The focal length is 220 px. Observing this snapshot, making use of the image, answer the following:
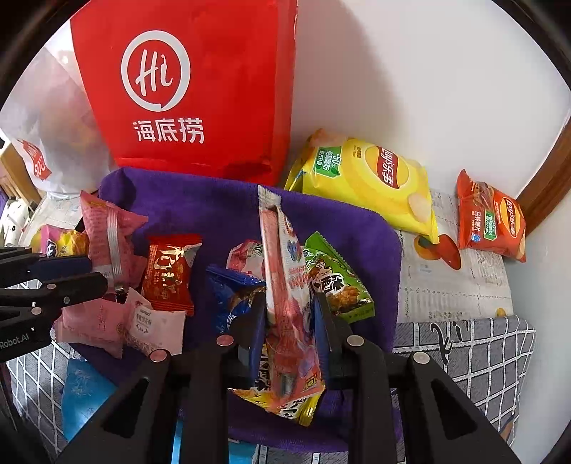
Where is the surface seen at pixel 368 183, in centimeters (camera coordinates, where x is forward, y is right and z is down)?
(21.5, 8.3, -6.2)

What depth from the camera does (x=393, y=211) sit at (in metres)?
0.21

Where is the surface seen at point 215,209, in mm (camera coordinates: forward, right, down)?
(220, -78, -35)

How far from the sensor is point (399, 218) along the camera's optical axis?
21.5cm

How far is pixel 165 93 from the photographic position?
13.5 cm

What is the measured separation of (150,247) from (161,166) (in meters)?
0.10

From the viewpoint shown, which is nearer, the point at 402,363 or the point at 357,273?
the point at 402,363

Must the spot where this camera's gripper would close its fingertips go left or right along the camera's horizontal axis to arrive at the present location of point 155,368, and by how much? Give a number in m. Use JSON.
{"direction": "left", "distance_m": 0.047}

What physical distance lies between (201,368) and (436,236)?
0.26m

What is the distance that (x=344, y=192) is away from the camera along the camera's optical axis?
21.1cm

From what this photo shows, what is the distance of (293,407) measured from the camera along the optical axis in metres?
0.12

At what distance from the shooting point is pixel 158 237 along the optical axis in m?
0.18

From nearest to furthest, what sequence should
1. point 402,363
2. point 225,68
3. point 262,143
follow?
point 402,363
point 225,68
point 262,143

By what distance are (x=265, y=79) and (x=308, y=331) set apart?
0.16 meters

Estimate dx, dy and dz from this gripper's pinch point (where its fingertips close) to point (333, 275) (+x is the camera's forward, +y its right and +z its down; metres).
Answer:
(0.002, 0.025, -0.017)

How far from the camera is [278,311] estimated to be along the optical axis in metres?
0.10

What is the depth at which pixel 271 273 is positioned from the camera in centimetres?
11.1

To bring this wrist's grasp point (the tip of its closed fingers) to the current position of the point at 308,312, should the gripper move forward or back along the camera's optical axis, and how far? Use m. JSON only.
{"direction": "back", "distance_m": 0.020}

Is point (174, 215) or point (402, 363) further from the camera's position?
point (174, 215)

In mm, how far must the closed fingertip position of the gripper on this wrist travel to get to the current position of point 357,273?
84

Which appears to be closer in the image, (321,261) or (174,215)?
(321,261)

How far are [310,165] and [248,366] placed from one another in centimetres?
19.4

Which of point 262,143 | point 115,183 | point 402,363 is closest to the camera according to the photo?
point 402,363

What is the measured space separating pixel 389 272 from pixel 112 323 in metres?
0.24

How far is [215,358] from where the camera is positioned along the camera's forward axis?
66 millimetres

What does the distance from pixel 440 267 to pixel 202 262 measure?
262mm

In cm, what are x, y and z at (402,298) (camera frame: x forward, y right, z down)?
(19.1, 11.0, 5.5)
